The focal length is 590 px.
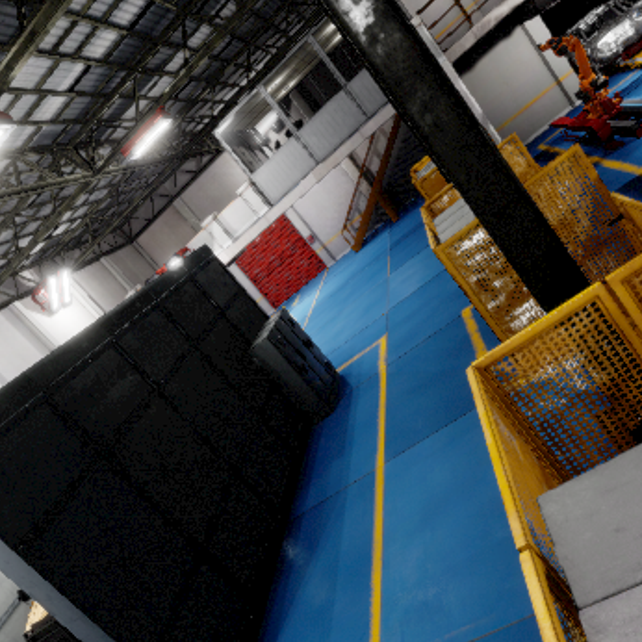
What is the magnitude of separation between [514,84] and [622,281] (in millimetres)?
20042

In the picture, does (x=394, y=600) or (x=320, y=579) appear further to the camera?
(x=320, y=579)

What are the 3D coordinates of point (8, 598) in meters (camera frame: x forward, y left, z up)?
(12.67, 7.31, -6.48)

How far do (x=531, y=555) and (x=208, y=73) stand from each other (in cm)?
2287

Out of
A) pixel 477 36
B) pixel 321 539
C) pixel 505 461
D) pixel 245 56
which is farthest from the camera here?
pixel 245 56

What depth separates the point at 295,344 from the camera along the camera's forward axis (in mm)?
13464

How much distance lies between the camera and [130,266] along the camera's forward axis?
1255 inches

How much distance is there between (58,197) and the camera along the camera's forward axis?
2051 cm

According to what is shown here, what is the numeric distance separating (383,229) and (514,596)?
85.4 feet

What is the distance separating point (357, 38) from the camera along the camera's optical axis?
5267 mm

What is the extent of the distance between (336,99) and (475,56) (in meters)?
5.79

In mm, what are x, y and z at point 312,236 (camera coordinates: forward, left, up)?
(32383, 552, 4244)

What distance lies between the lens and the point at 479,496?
687 centimetres

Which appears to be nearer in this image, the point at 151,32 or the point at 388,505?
the point at 388,505

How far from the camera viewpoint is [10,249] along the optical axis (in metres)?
20.8

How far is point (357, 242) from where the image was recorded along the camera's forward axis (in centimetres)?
2998

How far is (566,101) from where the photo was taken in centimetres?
2202

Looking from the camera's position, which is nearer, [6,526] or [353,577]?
[6,526]

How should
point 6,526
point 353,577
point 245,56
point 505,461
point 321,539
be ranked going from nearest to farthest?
point 505,461, point 6,526, point 353,577, point 321,539, point 245,56

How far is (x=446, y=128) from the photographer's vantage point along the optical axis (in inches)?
213

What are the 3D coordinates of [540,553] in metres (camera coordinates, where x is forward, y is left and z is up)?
(2.49, -0.94, -1.01)

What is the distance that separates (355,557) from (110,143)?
54.1ft

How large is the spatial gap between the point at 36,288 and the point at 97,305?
3.72m
